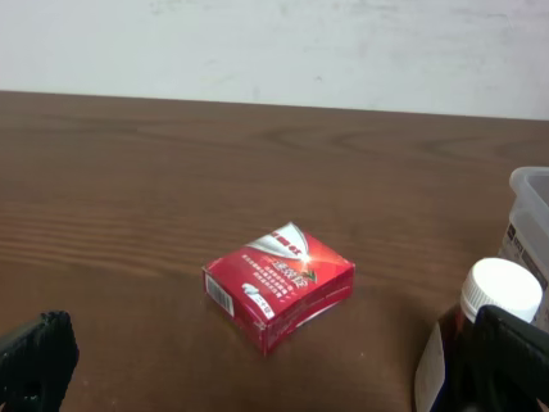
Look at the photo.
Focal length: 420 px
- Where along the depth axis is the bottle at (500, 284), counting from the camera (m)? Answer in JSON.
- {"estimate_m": 0.183}
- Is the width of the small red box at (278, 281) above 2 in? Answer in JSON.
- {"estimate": true}
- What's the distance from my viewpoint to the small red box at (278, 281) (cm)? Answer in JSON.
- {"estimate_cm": 28.0}
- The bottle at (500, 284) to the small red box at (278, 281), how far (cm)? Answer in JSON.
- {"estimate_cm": 13.7}
